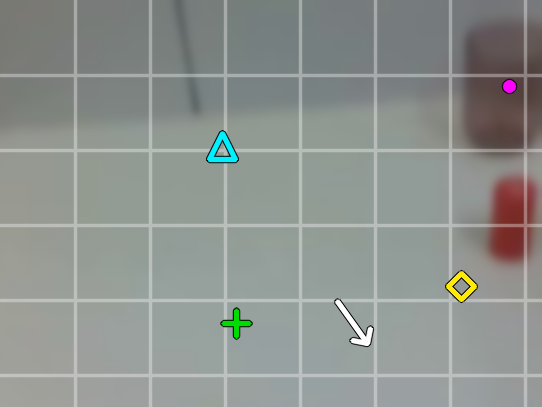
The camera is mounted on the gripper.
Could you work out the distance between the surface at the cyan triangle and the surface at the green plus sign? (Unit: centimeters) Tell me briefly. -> Straight line: 23.5 cm.
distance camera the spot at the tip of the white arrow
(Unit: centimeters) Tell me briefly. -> It's about 61.8 cm away.
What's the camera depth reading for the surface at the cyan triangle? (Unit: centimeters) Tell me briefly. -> 83.2 cm from the camera.
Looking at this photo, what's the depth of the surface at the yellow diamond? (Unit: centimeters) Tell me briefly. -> Around 65.7 cm.
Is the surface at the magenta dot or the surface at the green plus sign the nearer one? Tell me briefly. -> Should be the surface at the green plus sign.
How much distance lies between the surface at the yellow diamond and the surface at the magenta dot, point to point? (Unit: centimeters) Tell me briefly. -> Estimated: 18.5 cm.
